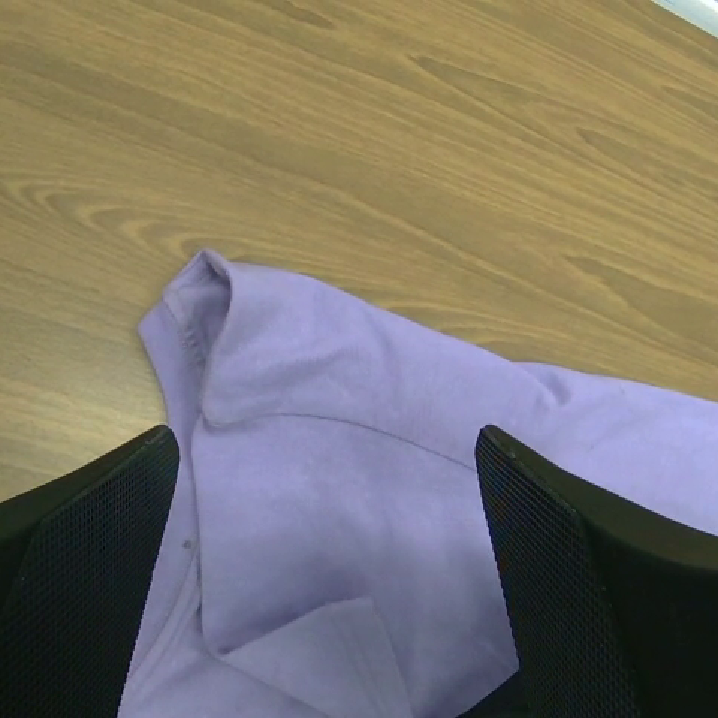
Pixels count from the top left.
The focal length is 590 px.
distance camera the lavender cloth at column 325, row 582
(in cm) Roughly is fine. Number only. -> 28
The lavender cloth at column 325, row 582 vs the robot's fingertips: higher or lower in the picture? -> lower
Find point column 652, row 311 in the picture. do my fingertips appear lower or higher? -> lower
